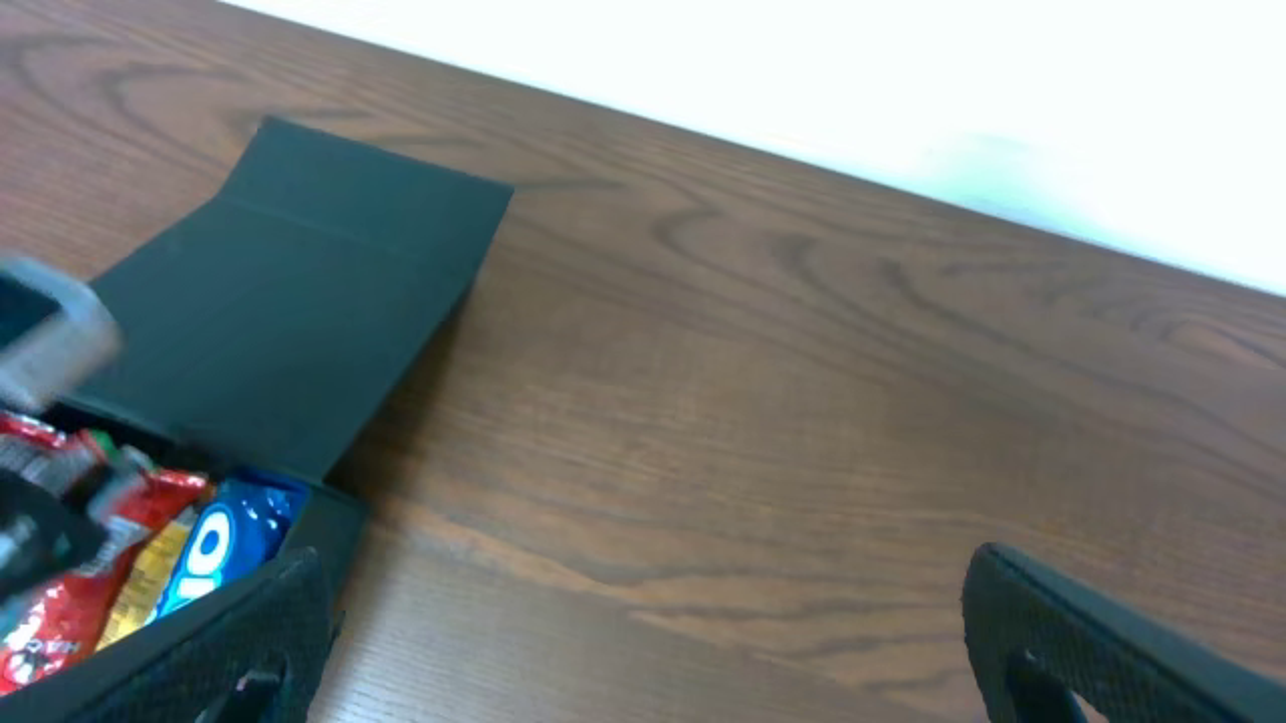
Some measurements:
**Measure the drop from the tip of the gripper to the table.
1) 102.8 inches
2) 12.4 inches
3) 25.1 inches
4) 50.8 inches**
2

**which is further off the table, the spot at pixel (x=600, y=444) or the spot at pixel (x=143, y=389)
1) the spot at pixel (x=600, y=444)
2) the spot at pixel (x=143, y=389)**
2

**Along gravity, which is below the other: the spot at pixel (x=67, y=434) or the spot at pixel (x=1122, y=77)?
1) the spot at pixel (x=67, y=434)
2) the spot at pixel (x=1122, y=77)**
1

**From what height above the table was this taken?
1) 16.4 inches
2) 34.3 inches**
1

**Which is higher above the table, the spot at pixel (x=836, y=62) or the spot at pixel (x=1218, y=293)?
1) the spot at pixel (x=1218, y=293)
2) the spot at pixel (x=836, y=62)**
2

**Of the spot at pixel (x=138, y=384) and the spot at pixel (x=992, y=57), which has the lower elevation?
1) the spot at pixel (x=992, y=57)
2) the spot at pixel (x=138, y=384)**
2

